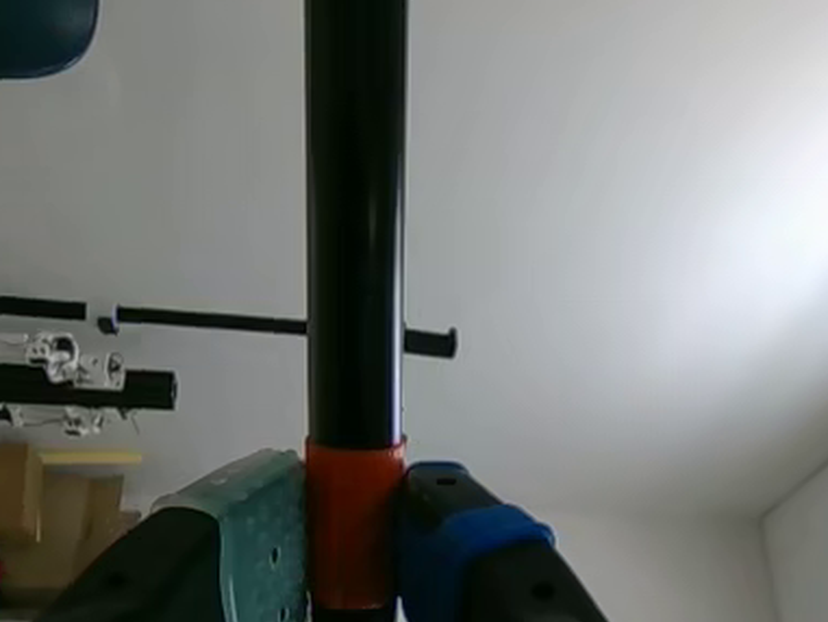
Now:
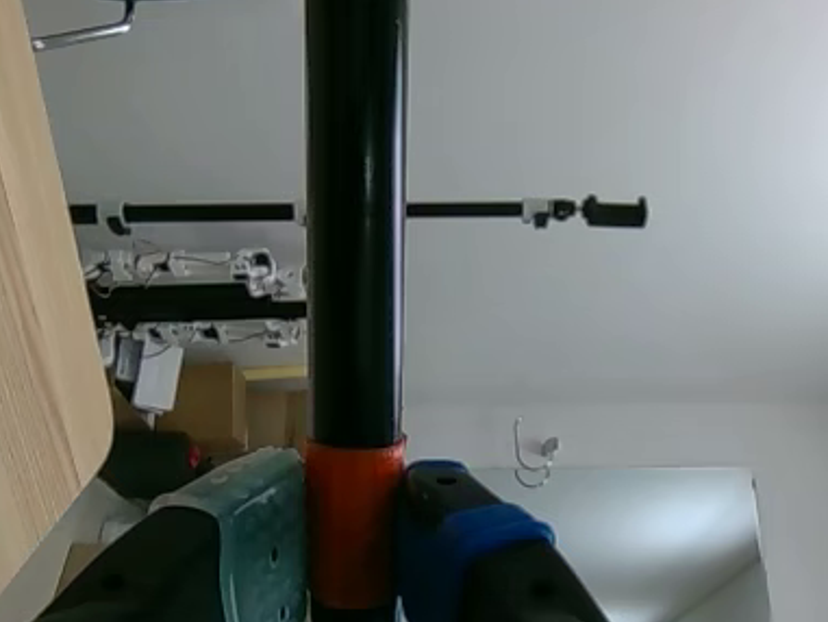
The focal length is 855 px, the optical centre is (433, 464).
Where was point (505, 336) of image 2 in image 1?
hidden
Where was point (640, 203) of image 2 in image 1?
[450, 333]
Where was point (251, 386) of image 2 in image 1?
[48, 470]
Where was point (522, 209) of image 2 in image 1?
hidden
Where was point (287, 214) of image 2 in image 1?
[78, 313]
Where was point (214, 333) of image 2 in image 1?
[6, 415]
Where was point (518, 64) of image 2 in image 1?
hidden
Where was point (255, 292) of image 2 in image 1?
[54, 377]
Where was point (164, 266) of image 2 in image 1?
out of view
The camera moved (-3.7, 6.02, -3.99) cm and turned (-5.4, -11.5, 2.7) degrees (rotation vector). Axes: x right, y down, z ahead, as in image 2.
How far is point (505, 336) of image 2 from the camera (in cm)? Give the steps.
In image 1: hidden, so can't triangulate
Depth ≈ 233.1 cm
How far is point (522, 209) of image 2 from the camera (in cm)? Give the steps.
In image 1: hidden, so can't triangulate
Depth ≈ 105.9 cm
